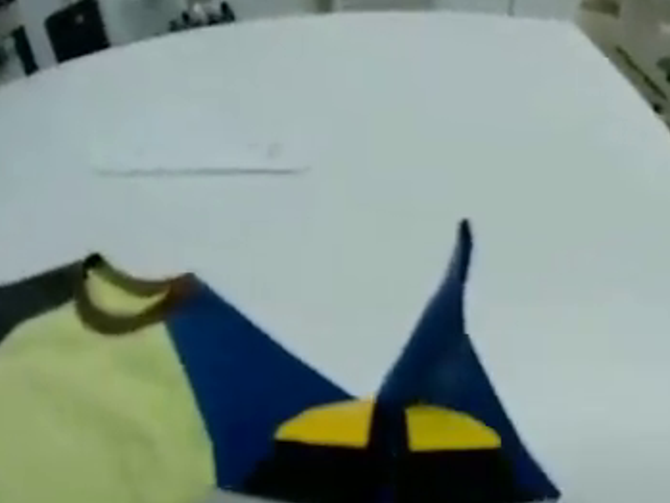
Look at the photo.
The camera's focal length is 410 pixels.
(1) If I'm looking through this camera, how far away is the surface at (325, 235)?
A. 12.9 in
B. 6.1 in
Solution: A. 12.9 in
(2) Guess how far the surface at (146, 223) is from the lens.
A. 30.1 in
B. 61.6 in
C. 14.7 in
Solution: C. 14.7 in
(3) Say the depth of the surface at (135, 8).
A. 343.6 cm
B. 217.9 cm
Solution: B. 217.9 cm
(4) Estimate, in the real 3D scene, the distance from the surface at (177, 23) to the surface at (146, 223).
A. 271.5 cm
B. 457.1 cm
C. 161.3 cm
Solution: A. 271.5 cm
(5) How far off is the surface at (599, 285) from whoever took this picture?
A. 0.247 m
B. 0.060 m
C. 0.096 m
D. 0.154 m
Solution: A. 0.247 m
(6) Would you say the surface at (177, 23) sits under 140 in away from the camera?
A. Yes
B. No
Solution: A. Yes
